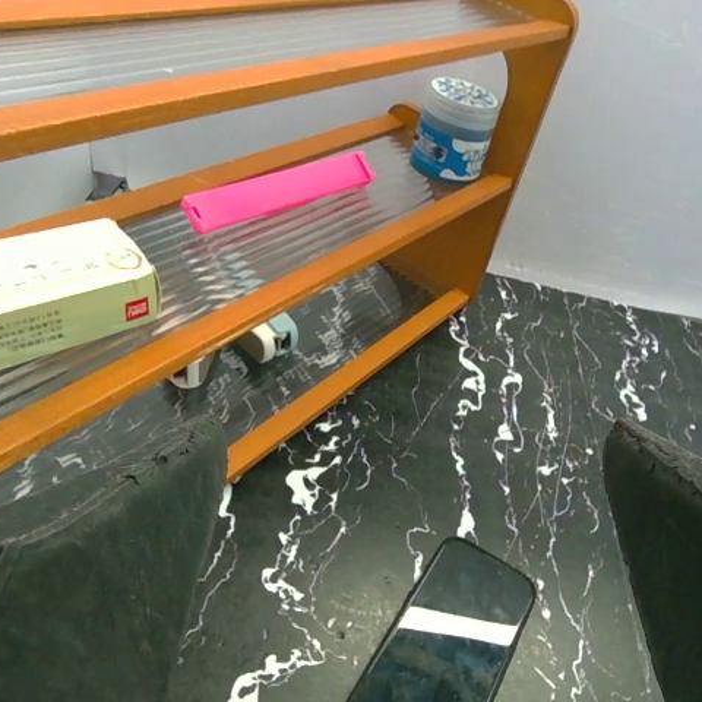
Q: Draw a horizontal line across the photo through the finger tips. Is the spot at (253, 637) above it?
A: No
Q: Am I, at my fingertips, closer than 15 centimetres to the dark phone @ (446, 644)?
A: No
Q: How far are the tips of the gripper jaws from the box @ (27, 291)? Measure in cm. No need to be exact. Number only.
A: 23
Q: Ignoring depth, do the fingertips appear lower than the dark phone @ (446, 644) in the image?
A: No
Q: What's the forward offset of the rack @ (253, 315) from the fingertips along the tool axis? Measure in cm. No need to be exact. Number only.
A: 16
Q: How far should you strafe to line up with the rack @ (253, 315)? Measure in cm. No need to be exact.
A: left: 9
